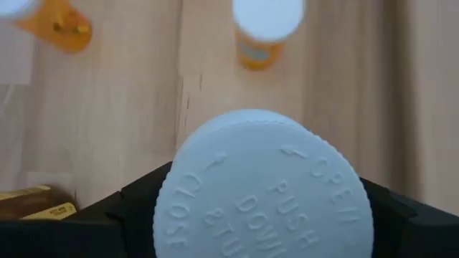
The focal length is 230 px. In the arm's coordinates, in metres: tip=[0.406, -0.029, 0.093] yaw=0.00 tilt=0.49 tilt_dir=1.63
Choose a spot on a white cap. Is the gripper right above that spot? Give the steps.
White cap: at (262, 187)
Going straight down, the gripper lands at: (250, 169)
Offset right in the picture ≈ 0.000 m
Offset up in the picture ≈ -0.003 m
Picture right, in the arm's axes = (cos(yaw), sin(yaw)) = (cos(0.00), sin(0.00)) = (1.000, 0.000)
Picture up, in the arm's axes = (-sin(yaw), cos(yaw)) = (0.000, 1.000)
Move = offset right × picture right + offset up × picture up = 0.000 × (1.000, 0.000) + (-0.003) × (0.000, 1.000) = (0.000, -0.003) m
New position = tip + move = (0.406, -0.029) + (0.000, -0.003) = (0.406, -0.032) m
Length of the move = √(0.000² + (-0.003)²) = 0.003 m
Lined up (within 0.02 m)? 0.003 < 0.02, so yes
